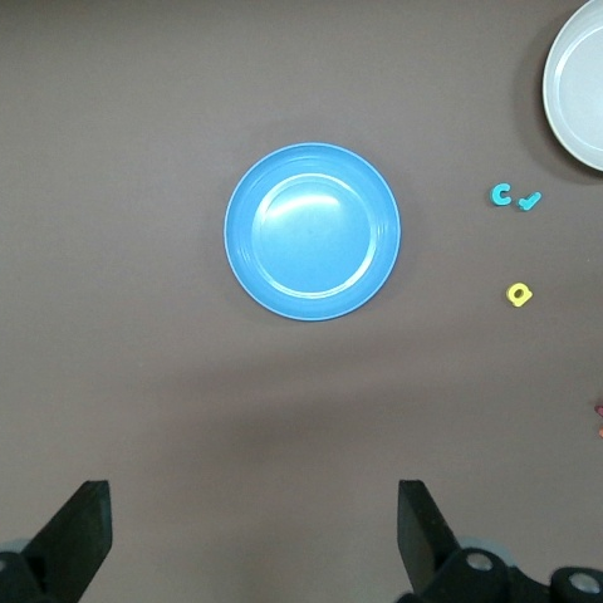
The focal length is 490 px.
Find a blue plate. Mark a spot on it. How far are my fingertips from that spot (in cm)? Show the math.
Where the fingertips would meet: at (256, 491), depth ≈ 16.4 cm
Blue plate: at (312, 222), depth ≈ 56.3 cm
Ahead = object depth - fingertip depth = 56.3 - 16.4 = 39.9 cm
Right of the fingertips ≈ 4.0 cm
Down from the fingertips ≈ -15.9 cm
Distance = √(ahead² + right² + down²) = √(39.9² + 4.0² + (-15.9)²) = 43.1 cm
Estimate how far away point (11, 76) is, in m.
0.548
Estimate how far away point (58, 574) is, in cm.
11.7
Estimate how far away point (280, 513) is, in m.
0.614
